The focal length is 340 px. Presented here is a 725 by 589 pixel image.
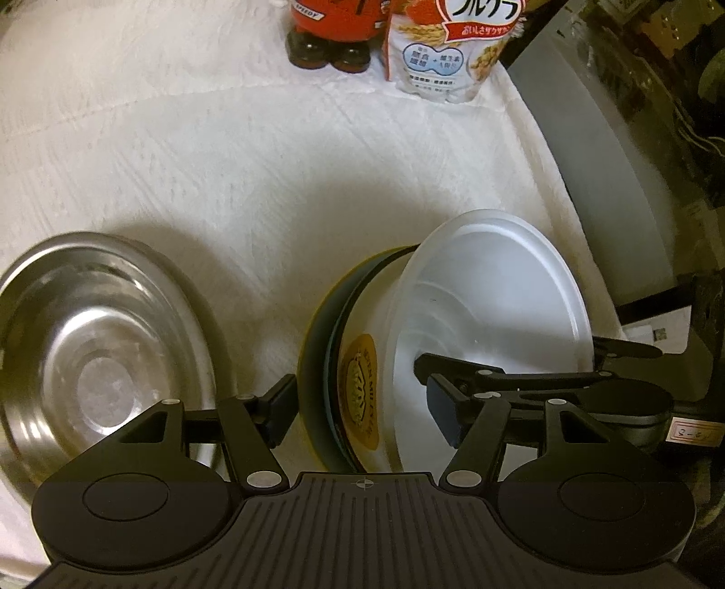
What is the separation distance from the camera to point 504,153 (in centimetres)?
32.6

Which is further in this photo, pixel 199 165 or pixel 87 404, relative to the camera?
pixel 199 165

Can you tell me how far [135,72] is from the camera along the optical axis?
20.6cm

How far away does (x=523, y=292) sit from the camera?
0.187 meters

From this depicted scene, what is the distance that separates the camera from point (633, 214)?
0.782 ft

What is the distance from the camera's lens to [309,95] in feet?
0.887

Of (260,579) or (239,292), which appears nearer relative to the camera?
(260,579)

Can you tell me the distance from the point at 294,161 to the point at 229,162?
0.168 ft

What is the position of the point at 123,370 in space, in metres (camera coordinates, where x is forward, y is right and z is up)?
(0.171, -0.153, -0.046)

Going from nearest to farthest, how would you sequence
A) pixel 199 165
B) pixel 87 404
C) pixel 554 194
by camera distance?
pixel 87 404 < pixel 199 165 < pixel 554 194

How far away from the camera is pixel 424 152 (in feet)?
0.961

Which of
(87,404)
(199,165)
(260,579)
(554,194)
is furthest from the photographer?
(554,194)

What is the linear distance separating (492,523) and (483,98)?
1.369ft

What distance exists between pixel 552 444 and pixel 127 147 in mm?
315

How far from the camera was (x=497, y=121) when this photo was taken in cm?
33.6

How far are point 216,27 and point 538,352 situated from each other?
15.65 inches

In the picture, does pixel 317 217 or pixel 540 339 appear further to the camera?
pixel 317 217

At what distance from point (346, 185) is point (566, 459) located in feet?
0.795

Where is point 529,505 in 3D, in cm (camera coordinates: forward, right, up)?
(4.9, 3.0, -3.8)

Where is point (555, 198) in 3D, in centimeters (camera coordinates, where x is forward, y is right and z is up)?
(30.0, 19.5, 10.1)

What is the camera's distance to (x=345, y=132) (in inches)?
10.68

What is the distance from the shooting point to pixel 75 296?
0.498ft

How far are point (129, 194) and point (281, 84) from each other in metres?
0.167
